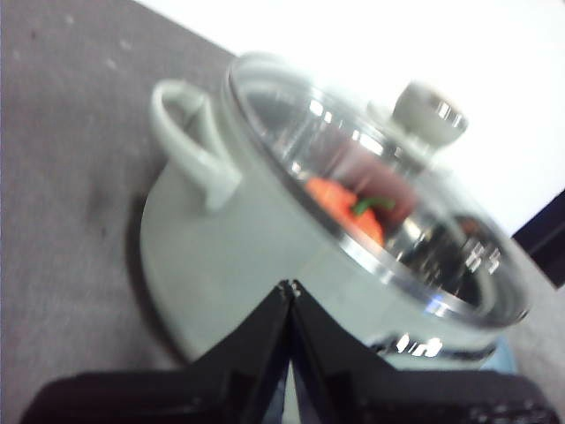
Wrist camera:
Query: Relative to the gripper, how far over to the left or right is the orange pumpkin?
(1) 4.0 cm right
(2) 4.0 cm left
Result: 1
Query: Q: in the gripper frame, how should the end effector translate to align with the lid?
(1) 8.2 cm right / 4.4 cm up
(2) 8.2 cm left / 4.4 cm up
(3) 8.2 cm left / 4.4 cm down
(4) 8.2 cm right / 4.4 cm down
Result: 1
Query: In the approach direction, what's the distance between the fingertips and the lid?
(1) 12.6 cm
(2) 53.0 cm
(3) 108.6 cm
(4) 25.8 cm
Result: 1
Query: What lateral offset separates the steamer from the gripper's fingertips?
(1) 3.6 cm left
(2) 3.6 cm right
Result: 1
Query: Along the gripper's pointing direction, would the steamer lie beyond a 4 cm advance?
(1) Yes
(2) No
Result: 1
